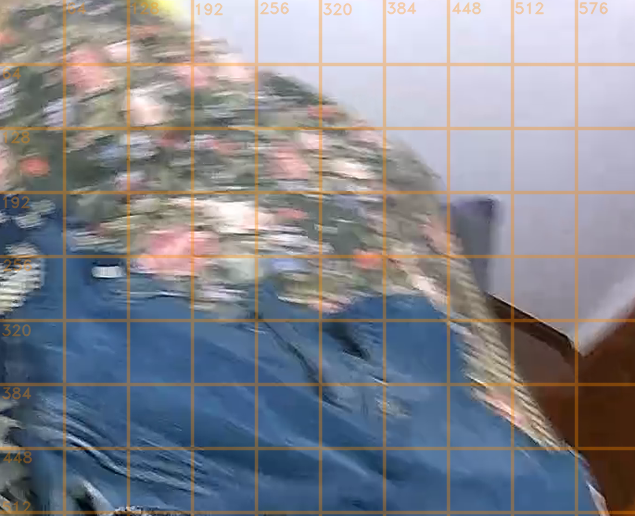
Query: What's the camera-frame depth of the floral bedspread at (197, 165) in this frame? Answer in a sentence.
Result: The floral bedspread at (197, 165) has a depth from the camera of 561mm.
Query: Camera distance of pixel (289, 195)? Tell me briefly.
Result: From the viewpoint of this photo, pixel (289, 195) is 574mm away.
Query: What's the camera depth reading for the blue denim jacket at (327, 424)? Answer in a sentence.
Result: From the viewpoint of this photo, the blue denim jacket at (327, 424) is 288mm away.
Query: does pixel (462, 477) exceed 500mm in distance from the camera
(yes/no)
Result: No
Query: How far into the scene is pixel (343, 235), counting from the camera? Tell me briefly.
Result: From the viewpoint of this photo, pixel (343, 235) is 554mm away.
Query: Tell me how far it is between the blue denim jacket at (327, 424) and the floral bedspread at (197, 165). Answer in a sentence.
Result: The blue denim jacket at (327, 424) and the floral bedspread at (197, 165) sit about 351mm from each other.
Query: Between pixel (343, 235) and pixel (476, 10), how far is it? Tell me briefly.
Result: The real-world distance between pixel (476, 10) and pixel (343, 235) is approximately 1121mm.
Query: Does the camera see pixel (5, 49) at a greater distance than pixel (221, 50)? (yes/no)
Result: No
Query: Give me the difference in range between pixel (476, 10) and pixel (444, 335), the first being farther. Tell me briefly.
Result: Measured from the camera, pixel (476, 10) sits behind pixel (444, 335) by 930mm.
